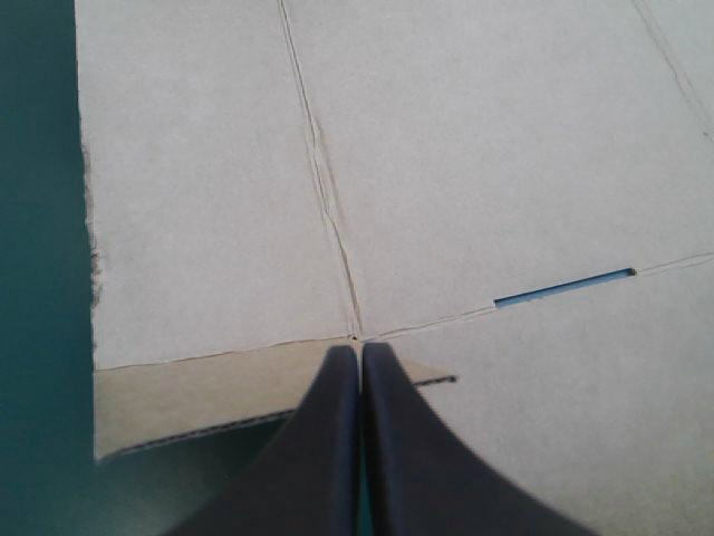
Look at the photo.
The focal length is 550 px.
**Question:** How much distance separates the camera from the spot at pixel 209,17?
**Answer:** 29.7cm

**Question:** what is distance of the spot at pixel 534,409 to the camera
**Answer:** 21.6cm

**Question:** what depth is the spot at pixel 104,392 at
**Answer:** 22.7cm

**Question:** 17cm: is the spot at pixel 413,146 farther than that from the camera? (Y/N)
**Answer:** Y

